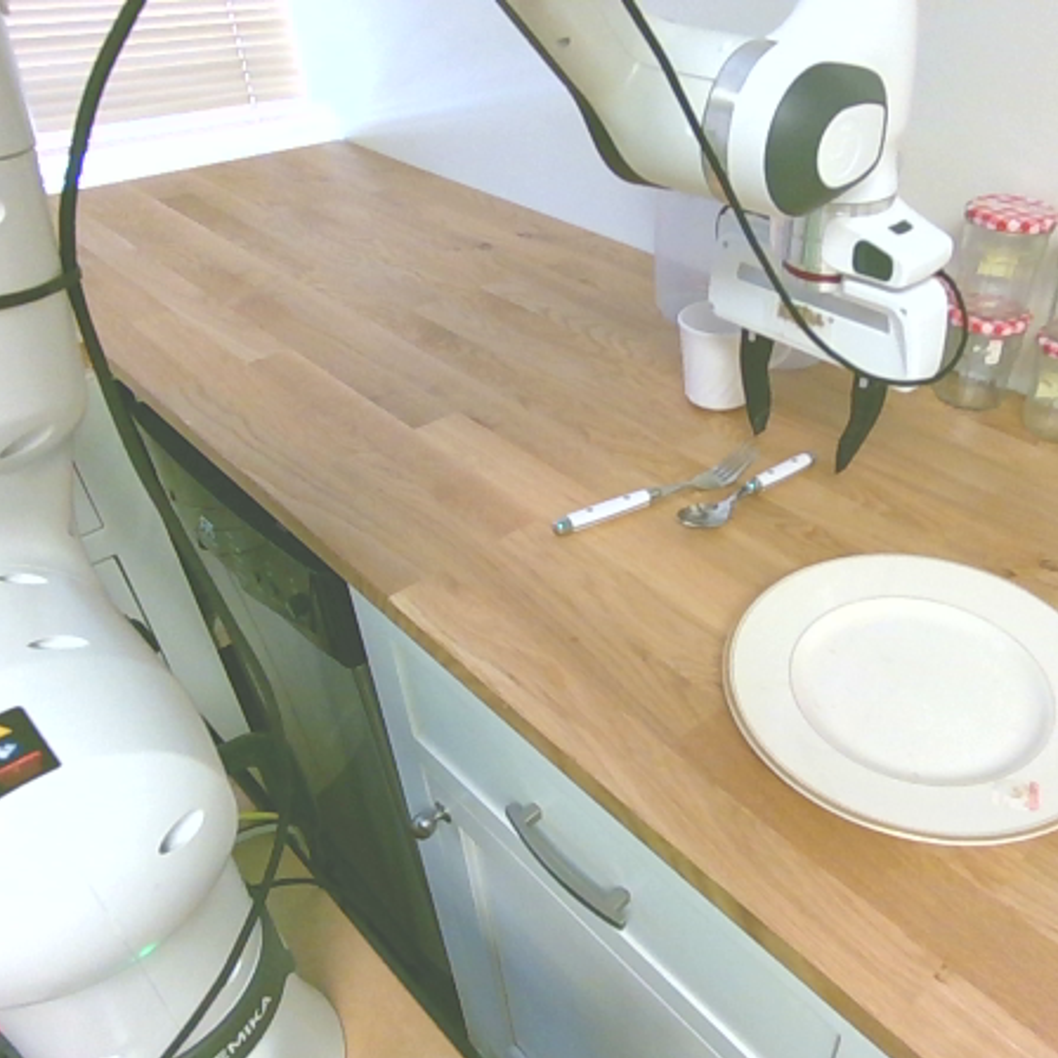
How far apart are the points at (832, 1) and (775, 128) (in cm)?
9.5
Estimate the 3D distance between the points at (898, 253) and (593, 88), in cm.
22.0
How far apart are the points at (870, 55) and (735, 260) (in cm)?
19.5
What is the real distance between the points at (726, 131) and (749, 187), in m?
0.034
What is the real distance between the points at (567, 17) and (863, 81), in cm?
16.9
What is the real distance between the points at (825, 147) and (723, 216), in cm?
20.5
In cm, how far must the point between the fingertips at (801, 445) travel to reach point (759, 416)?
4.4
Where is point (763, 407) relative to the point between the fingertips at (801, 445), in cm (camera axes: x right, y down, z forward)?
-3.2, -3.3, 0.5
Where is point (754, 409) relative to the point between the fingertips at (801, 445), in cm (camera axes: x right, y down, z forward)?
-4.0, -3.1, 0.3
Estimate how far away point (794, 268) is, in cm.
67.2
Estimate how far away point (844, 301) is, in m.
0.673
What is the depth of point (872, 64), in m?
0.549
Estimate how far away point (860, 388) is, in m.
0.704
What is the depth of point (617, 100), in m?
0.562
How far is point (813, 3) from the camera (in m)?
0.539
